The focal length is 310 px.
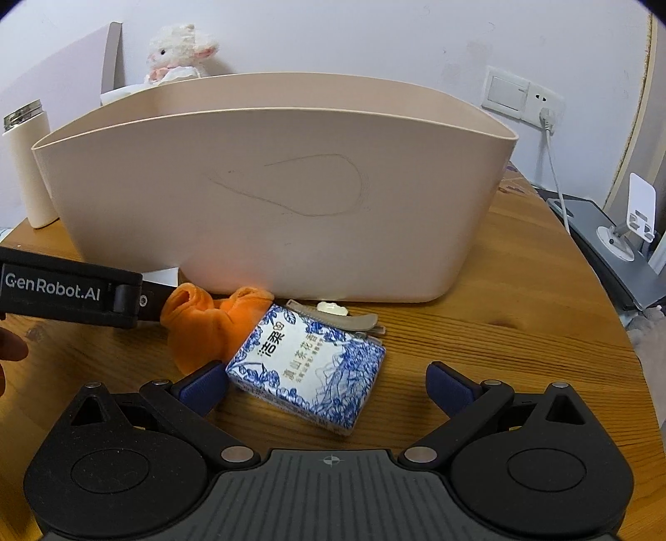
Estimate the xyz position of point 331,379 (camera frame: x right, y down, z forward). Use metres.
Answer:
(0.000, 0.040, 0.138)

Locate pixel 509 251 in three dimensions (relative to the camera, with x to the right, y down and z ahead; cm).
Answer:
(17.4, -4.0, 26.7)

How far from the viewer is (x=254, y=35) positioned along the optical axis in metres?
0.438

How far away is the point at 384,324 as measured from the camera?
19.0cm

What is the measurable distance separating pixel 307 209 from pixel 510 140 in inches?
4.00

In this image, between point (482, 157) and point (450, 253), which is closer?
point (482, 157)

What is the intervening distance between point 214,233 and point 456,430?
136 mm

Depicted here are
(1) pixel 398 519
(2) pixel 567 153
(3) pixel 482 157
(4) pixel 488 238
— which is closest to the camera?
(1) pixel 398 519

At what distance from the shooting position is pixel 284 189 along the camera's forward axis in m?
0.130

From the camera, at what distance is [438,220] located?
0.143 metres

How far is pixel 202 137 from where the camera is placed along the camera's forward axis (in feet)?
0.355

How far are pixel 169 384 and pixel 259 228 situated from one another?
0.085m

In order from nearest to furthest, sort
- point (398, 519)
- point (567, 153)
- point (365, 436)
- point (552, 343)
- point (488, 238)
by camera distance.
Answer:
point (398, 519)
point (365, 436)
point (552, 343)
point (488, 238)
point (567, 153)

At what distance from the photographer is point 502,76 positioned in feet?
1.369

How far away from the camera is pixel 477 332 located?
0.190m

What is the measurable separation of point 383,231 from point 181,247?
108mm

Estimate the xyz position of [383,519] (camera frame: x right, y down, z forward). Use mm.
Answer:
(9, 37, 40)

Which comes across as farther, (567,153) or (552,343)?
(567,153)

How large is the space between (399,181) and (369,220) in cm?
2.4

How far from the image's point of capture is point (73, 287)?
0.085m

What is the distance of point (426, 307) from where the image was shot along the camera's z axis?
20.4 centimetres

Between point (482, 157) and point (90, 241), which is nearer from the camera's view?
point (482, 157)

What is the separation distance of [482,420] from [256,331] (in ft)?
0.365
